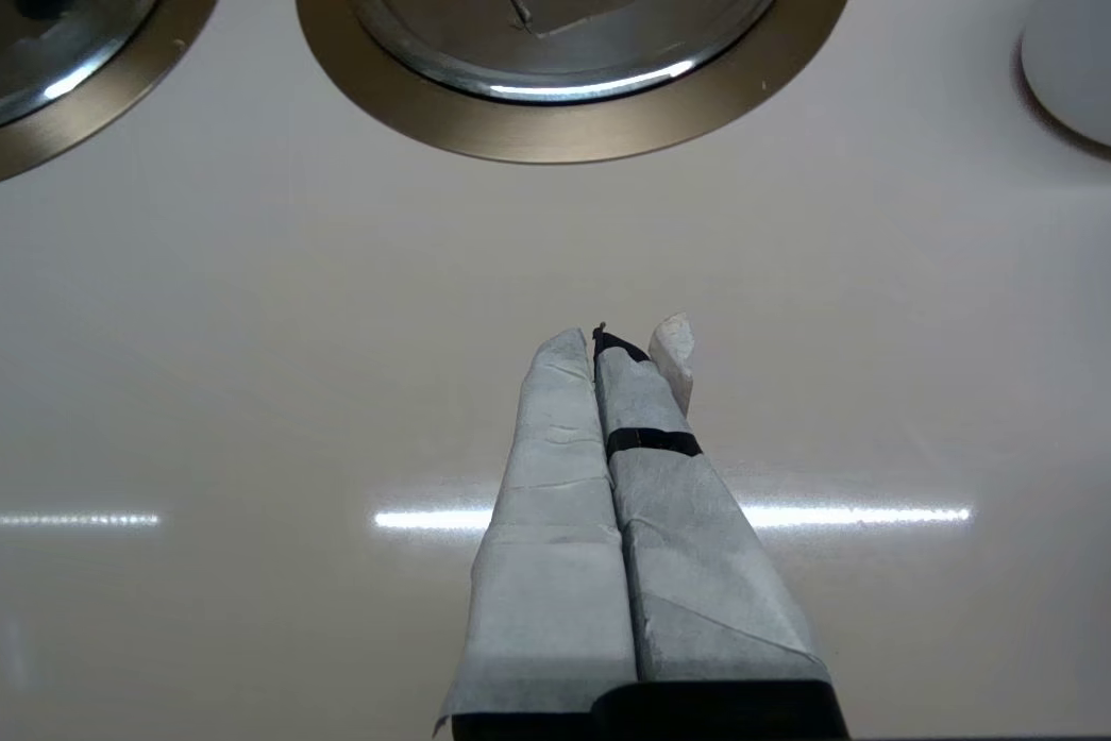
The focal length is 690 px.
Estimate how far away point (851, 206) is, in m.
0.301
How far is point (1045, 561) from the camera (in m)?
0.241
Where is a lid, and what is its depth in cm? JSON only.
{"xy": [554, 51], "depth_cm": 33.8}
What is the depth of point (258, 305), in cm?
30.9
